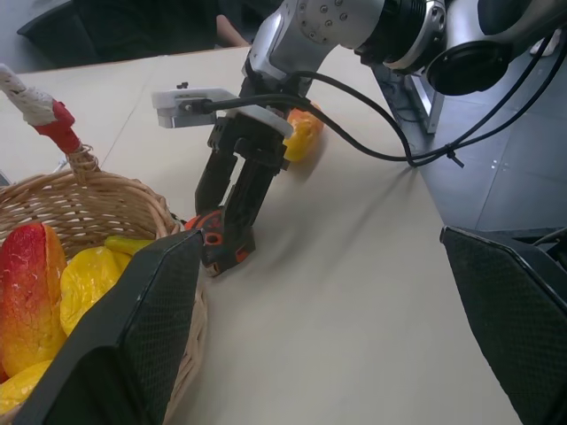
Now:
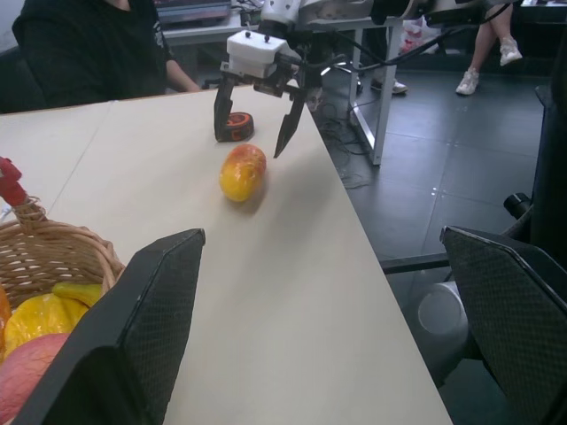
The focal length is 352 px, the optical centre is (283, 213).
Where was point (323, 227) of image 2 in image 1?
[386, 193]
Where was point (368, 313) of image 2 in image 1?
[437, 291]
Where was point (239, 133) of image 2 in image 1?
hidden
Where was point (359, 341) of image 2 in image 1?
[425, 320]
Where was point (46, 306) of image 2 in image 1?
[99, 259]
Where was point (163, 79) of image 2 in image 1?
[213, 34]
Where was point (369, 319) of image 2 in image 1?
[438, 297]
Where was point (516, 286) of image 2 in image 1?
on the gripper
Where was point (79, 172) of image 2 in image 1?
[130, 126]
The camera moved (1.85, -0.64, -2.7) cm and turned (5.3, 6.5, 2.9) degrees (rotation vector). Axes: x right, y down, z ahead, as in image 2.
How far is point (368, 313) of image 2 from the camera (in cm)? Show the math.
Match in image 1: (437, 291)
Lens distortion: small
With the camera's turn undone = (437, 291) rotated by (-5.3, -6.5, -2.9) degrees = (399, 315)
Disparity in x = 399 - 368 = 31 px
Pixels from centre = 399 - 283 = 116 px
Depth = (focal length * move right - pixels from centre * move ahead) / disparity = (352 * 1.85 - 116 * (-2.7)) / 31 = (651.2 - (-313.2)) / 31 = 964.4 / 31 = 31.1 cm
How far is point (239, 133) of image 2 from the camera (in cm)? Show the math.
Match in image 1: hidden, so can't triangulate
Estimated depth ~ 54.2 cm
